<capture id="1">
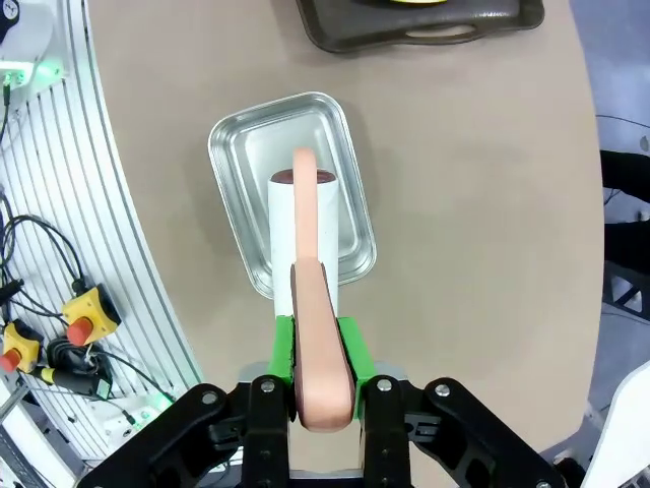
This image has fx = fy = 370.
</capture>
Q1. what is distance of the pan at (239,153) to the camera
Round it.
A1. approx. 35 centimetres

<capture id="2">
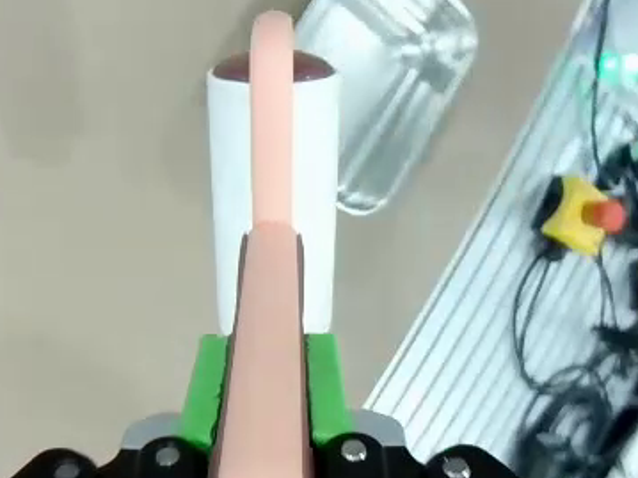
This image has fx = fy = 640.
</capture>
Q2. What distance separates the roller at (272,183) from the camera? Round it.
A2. approx. 18 centimetres

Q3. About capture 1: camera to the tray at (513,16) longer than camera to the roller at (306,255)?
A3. yes

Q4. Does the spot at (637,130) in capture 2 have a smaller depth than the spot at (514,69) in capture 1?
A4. no

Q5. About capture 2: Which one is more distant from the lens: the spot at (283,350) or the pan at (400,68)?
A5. the pan at (400,68)

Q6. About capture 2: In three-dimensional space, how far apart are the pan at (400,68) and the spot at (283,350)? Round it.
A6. approx. 43 centimetres

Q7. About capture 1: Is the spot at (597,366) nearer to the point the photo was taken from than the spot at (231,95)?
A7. no

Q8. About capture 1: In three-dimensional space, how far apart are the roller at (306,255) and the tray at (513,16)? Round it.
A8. approx. 40 centimetres

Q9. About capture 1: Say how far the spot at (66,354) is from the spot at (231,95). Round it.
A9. approx. 58 centimetres

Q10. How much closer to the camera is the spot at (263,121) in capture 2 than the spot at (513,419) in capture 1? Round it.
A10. 35 centimetres

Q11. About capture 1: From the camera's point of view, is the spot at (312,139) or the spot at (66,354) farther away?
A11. the spot at (66,354)

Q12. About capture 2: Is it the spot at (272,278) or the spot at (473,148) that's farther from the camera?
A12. the spot at (473,148)

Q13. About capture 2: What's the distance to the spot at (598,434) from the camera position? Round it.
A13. approx. 87 centimetres

